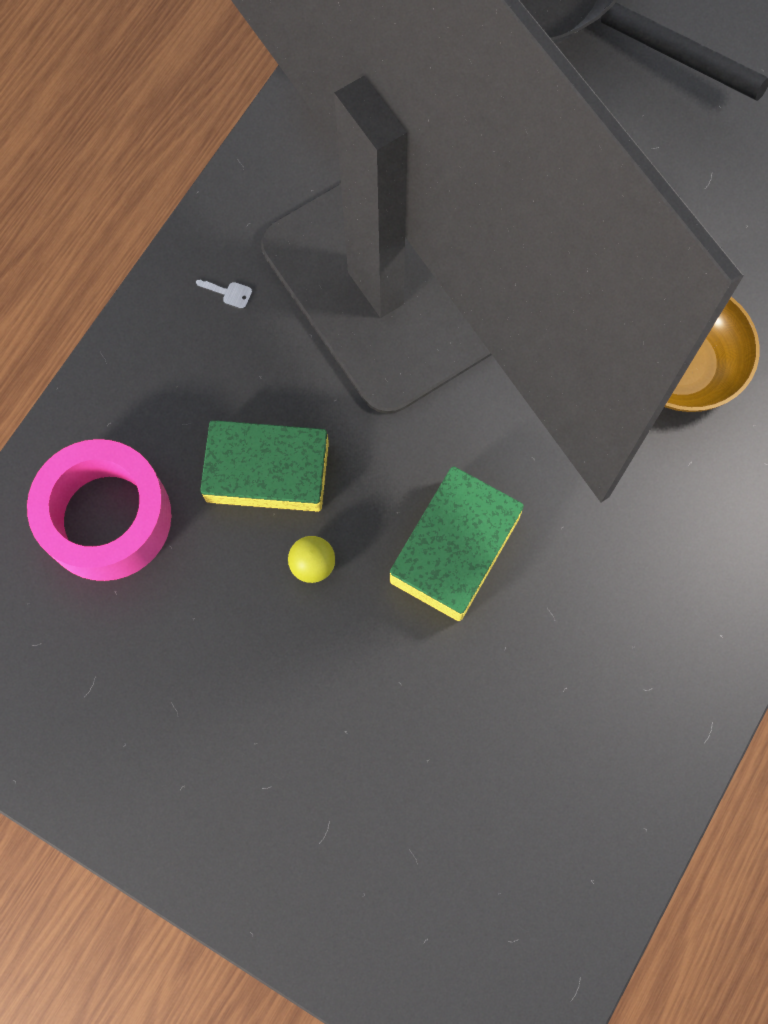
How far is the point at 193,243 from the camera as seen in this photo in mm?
1120

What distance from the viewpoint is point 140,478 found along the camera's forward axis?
39.63 inches

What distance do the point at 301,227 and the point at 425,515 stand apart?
1.012ft

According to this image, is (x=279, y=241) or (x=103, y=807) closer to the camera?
(x=103, y=807)

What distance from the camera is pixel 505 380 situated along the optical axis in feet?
3.543

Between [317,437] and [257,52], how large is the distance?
57.54 inches

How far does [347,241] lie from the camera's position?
40.87 inches

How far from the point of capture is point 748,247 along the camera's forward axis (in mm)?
1115

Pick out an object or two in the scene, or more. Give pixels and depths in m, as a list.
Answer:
- monitor [488, 221]: 0.793 m
- key [230, 293]: 1.102 m

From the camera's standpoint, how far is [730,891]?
6.003 feet

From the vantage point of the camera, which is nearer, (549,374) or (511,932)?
(549,374)

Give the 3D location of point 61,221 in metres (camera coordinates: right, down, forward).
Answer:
(-0.579, -0.521, 2.152)

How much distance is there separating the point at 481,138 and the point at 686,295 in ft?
0.628

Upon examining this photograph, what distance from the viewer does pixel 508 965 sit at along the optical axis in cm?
94.4

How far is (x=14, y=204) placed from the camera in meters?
2.162

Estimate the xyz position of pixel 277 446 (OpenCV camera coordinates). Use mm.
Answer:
(-92, -56, 1032)

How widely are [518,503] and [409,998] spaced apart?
40.5 centimetres

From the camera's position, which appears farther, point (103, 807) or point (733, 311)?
point (733, 311)
